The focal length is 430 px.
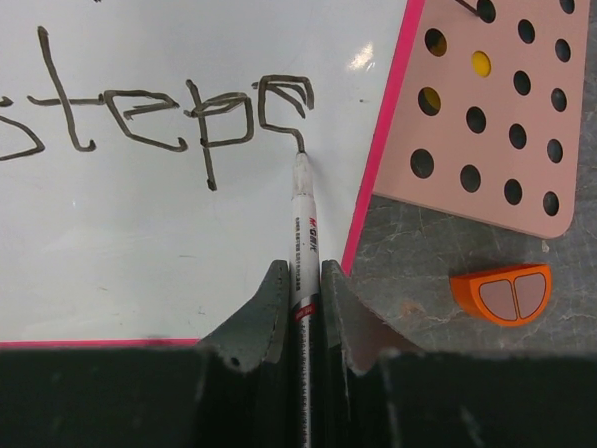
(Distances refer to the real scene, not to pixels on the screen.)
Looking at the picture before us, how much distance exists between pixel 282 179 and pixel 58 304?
0.490 ft

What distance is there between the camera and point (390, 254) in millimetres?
324

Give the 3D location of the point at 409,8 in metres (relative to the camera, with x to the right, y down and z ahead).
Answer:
(0.037, -0.072, 0.141)

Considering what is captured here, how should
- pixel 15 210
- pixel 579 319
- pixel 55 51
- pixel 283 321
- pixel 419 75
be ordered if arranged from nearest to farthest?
pixel 283 321 → pixel 55 51 → pixel 15 210 → pixel 419 75 → pixel 579 319

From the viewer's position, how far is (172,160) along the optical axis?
7.23 inches

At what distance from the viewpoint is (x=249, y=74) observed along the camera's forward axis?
0.159 metres

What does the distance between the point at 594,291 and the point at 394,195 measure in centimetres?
20.6

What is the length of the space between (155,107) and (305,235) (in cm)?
8.0

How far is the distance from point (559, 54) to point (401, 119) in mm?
175

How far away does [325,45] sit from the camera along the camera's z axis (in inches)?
5.96

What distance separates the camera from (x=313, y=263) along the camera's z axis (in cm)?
12.8

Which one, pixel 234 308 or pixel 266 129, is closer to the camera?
pixel 266 129

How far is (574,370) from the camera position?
0.031 metres

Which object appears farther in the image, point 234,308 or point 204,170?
point 234,308

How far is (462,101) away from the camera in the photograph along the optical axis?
29.5 cm

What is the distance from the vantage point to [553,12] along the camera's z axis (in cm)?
33.9

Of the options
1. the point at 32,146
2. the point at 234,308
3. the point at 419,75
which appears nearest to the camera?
the point at 32,146

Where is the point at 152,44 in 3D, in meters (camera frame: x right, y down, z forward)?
(-0.051, -0.063, 0.151)

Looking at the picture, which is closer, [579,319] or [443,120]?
[443,120]

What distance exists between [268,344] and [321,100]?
0.377ft

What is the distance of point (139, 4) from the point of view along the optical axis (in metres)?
0.143

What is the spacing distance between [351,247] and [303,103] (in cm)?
8.8

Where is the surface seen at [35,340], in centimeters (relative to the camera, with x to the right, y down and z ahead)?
(-15.8, 7.0, 26.4)
